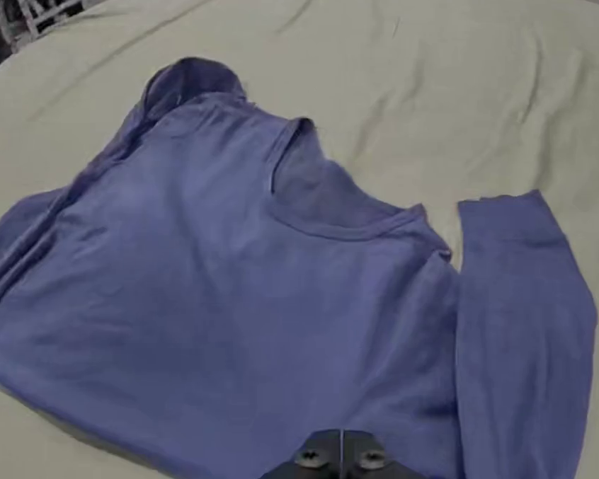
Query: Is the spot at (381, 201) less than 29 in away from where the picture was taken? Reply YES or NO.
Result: YES
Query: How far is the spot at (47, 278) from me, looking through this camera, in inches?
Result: 12.7
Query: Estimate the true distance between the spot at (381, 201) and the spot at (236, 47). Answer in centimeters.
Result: 46.4
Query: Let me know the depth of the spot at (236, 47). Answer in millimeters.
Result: 643
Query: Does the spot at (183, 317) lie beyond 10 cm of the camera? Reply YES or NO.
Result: YES
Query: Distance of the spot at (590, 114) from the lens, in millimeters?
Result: 411
